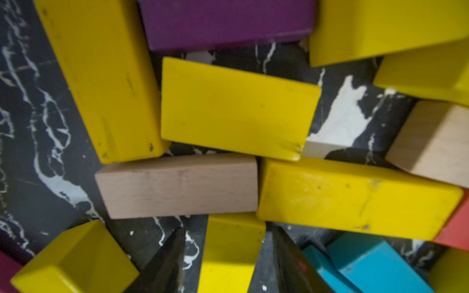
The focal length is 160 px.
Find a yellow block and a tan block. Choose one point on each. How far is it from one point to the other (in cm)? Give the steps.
Yellow block: pixel (229, 254), depth ≈ 8.7 cm
Tan block: pixel (177, 185), depth ≈ 7.6 cm
Offset in the image plane ≈ 4.4 cm
Depth offset = 8.7 - 7.6 = 1.1 cm
Total distance = sqrt(offset in the image plane^2 + depth offset^2) = sqrt(4.4^2 + 1.1^2) = 4.5 cm
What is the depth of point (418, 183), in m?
0.073
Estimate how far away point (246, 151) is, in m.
0.070
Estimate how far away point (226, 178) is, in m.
0.074
